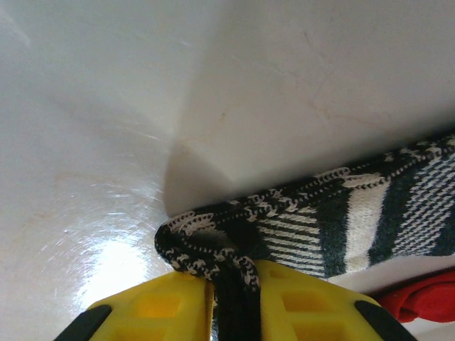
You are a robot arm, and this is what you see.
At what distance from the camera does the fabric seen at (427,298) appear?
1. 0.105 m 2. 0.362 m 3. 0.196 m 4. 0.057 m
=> 3. 0.196 m
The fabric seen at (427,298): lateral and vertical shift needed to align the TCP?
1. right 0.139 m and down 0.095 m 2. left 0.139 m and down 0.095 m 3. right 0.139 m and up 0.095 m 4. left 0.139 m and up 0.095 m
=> 1. right 0.139 m and down 0.095 m
